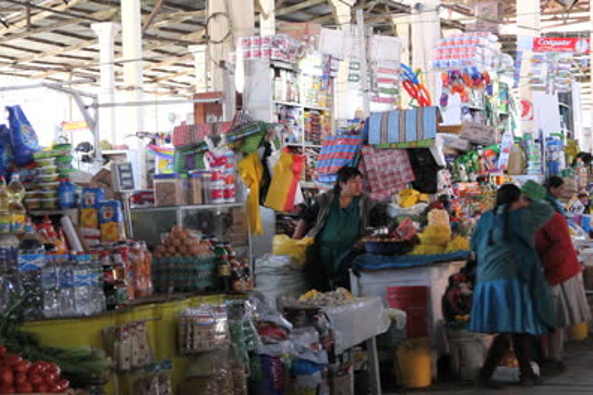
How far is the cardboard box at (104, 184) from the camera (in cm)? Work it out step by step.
Edges: (104, 168), (105, 198)
Physical span: about 23.0 cm
Apparent span = sqrt((105 - 104)^2 + (198 - 168)^2) = 30 px
Focal length: about 1050 px
Depth = focal length * physical span / apparent span = 1050 * 23.0 / 30 = 805.0 cm
